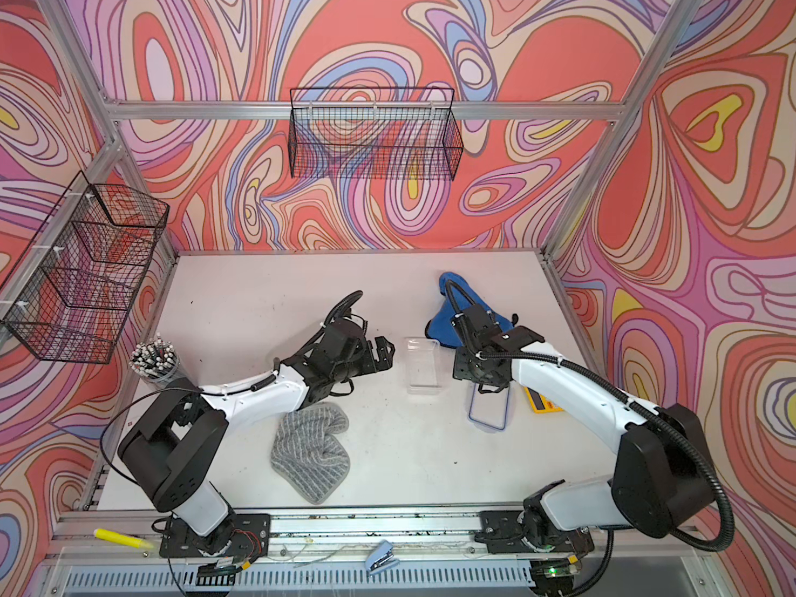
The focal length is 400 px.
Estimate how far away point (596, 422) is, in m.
0.487
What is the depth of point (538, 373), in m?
0.558
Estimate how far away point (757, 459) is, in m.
0.639
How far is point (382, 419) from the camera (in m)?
0.895
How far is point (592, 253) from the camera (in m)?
1.061
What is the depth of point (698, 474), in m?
0.435
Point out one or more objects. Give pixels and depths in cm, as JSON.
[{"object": "small blue-rimmed lunch box", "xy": [487, 424], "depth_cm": 88.2}, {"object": "cup of pens", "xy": [161, 361], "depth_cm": 78.1}]
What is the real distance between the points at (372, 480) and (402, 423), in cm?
13.7
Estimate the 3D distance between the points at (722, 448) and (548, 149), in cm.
72.3
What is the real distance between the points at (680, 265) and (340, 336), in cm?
69.0
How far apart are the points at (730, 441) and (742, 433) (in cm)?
2.9
